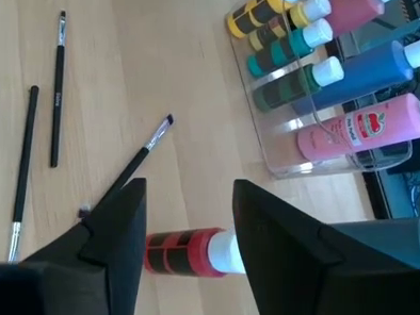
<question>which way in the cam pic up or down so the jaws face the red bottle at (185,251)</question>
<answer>Down.</answer>
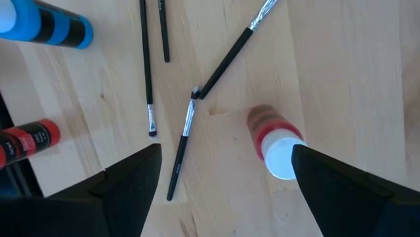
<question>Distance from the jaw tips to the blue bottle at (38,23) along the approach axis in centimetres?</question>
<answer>Approximately 7.6 cm.</answer>
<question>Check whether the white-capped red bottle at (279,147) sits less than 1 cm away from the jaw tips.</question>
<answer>Nope.</answer>
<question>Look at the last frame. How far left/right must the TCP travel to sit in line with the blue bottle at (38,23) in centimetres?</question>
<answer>Left 13.8 cm.</answer>
